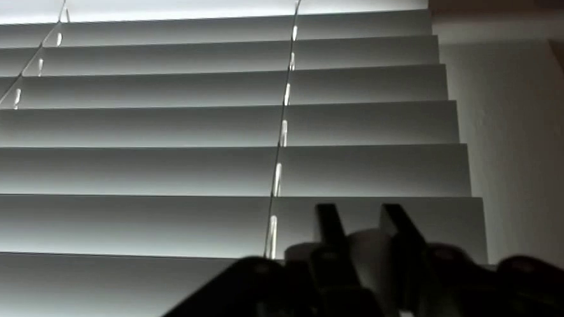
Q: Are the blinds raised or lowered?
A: The blinds are lowered, with their slats spread out across the view.
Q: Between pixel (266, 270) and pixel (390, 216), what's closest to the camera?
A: pixel (266, 270)
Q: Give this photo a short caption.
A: A dark gripper in front of pale horizontal blinds in dim light.
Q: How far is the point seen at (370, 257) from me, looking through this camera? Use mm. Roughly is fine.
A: 151
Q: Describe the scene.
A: Horizontal window blinds with wide slats fill most of the view, with thin cords running down through them. A plain wall is on the right. The dark, blurry fingers of a gripper are at the bottom.
